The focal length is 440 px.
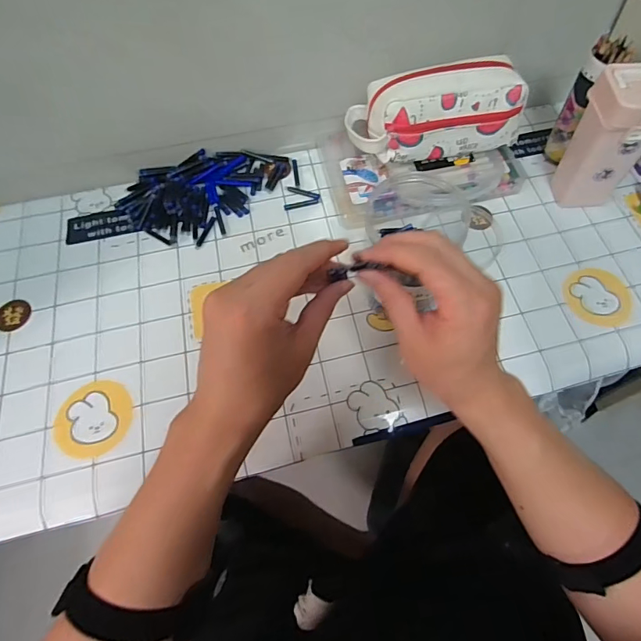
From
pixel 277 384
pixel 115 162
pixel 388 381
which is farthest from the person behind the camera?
pixel 115 162

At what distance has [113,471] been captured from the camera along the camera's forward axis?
47.9 centimetres

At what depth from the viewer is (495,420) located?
321mm

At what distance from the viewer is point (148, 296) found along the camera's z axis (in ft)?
1.827

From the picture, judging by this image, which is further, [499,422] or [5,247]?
[5,247]

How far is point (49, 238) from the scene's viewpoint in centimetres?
60.9

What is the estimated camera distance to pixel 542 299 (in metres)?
0.513

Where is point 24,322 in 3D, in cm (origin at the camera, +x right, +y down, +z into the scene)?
(-34.2, 0.0, 56.3)

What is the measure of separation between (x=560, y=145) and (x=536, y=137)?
0.211 feet

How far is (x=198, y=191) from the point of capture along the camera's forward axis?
23.85 inches

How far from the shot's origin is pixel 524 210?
568 millimetres

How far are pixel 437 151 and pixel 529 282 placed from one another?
200mm

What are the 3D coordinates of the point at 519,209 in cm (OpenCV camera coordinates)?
(27.3, -15.2, 56.9)

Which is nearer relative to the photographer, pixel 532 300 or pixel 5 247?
pixel 532 300

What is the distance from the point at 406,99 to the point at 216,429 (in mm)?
400

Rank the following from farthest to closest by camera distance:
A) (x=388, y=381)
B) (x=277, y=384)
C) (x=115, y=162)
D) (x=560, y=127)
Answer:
(x=115, y=162), (x=560, y=127), (x=388, y=381), (x=277, y=384)

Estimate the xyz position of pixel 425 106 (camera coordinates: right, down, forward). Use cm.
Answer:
(12.2, -24.6, 48.3)

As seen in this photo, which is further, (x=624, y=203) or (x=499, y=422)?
(x=624, y=203)

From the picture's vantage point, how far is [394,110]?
48.2 cm

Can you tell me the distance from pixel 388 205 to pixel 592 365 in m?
0.313

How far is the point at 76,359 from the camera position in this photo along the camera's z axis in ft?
1.734

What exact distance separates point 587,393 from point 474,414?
811 millimetres

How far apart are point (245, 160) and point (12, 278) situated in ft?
1.062
